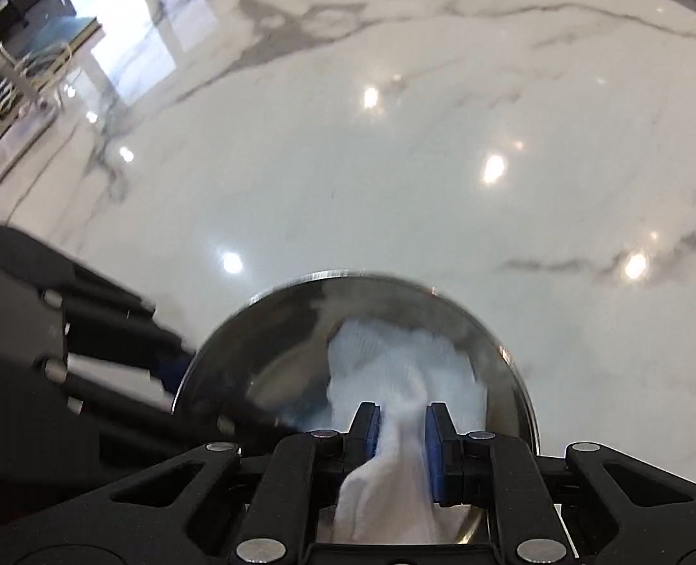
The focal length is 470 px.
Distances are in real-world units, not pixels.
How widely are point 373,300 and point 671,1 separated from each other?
0.429 metres

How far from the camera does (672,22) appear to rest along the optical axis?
303mm

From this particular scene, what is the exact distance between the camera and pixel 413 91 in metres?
0.307

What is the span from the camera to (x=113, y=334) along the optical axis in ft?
0.540

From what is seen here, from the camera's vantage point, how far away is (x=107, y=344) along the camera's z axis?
16.5cm

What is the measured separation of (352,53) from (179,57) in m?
0.171

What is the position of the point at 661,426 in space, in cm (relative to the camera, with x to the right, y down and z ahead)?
(15.0, 7.0, 18.7)

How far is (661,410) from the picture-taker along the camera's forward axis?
0.191 meters

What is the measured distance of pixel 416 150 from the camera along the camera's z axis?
28.3cm

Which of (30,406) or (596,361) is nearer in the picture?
(30,406)

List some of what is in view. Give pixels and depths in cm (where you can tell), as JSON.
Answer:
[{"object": "bowl", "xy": [278, 343], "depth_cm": 16.6}, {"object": "crumpled white paper towel", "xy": [400, 362]}]

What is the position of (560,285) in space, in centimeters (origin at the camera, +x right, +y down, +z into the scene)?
(10.9, 0.1, 22.9)

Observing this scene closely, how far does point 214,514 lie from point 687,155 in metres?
0.322

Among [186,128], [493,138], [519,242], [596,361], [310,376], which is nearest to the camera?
[310,376]

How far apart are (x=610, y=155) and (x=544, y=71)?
8.4cm

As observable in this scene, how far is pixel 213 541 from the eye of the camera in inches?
2.71

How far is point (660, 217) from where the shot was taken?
0.763 feet

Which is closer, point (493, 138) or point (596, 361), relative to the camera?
point (596, 361)
